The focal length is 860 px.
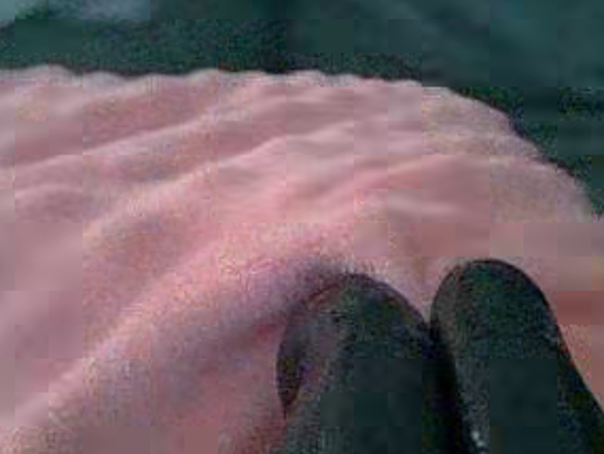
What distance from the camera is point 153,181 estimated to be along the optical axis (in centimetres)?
15.8

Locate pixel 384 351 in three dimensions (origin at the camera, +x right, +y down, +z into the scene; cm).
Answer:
(0.7, 1.1, 7.6)

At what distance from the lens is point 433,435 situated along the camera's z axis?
0.221ft

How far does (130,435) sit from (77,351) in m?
0.022

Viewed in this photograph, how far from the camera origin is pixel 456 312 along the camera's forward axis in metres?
0.086

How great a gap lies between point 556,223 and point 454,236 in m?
0.029

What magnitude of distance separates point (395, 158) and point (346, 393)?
9.9 centimetres

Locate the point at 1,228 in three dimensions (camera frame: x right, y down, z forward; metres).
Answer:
(-0.044, 0.000, 0.130)

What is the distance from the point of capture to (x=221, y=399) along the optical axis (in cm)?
9.8

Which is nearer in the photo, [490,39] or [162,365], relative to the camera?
[162,365]

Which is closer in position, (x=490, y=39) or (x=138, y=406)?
(x=138, y=406)

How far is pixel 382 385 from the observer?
7.0cm

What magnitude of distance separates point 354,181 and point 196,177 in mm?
29

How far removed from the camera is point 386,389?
0.070 metres

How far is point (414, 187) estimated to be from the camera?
14.7 centimetres

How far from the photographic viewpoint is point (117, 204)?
0.141m

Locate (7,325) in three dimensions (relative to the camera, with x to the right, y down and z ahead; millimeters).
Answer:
(-38, 13, 113)

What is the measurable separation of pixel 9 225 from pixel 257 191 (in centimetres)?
3.9

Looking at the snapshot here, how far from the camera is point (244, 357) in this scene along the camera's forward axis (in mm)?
101

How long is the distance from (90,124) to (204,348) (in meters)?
0.085
